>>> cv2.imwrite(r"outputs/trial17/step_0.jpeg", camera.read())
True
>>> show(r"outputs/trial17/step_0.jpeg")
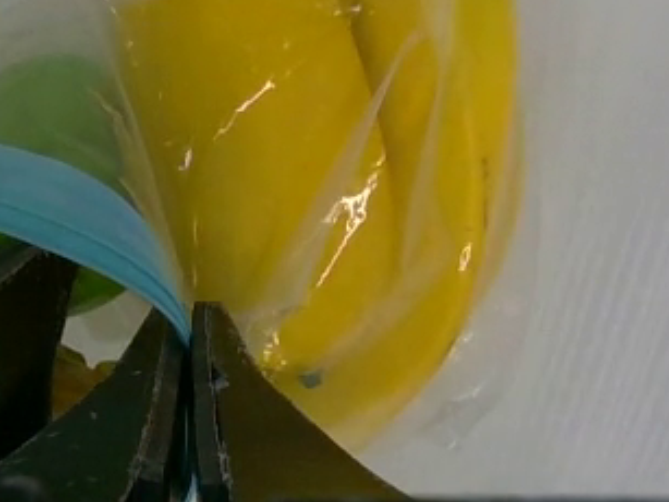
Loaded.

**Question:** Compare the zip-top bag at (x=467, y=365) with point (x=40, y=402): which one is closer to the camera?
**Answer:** Point (x=40, y=402).

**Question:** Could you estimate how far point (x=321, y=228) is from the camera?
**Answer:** 20.4 centimetres.

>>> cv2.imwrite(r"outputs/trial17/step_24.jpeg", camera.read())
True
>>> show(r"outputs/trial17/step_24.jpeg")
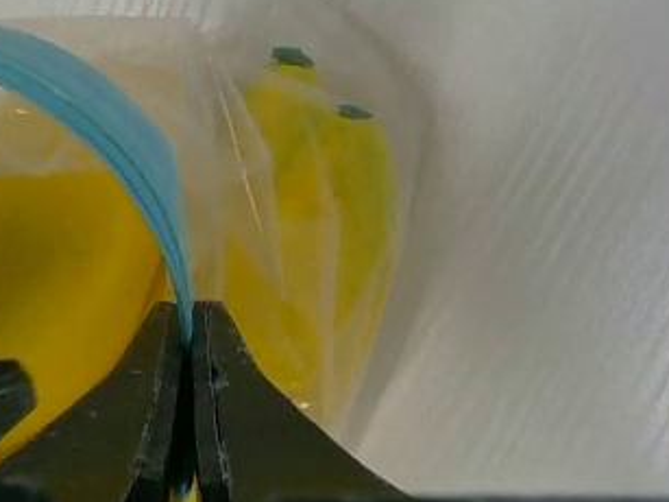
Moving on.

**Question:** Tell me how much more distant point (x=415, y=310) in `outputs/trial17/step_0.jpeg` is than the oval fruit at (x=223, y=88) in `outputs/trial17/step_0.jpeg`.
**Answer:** 3.0 centimetres.

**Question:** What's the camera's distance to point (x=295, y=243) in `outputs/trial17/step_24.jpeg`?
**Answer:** 22.7 centimetres.

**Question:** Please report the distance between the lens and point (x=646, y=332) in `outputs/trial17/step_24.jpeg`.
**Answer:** 22.2 centimetres.

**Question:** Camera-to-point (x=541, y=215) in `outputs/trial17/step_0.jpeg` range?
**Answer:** 27.4 centimetres.

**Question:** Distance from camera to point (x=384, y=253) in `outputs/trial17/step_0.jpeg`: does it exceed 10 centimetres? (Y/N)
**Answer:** Y.

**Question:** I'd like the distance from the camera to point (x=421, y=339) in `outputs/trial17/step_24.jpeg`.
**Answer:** 23.7 centimetres.

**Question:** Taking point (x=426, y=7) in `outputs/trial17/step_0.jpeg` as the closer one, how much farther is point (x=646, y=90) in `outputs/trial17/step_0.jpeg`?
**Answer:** 5.9 centimetres.

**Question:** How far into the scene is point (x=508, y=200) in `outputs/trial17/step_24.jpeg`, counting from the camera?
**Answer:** 22.5 centimetres.

